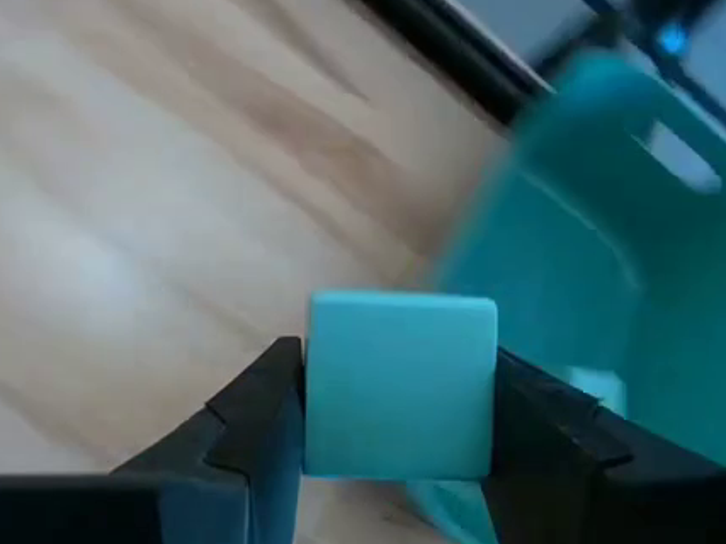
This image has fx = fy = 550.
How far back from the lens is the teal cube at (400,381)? 9 centimeters
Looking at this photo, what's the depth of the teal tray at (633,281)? 32 centimeters
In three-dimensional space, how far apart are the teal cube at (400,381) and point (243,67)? 21 centimeters
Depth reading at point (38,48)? 22 centimeters
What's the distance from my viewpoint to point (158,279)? 22 centimeters
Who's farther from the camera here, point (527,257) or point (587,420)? point (527,257)
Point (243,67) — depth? 25 centimeters
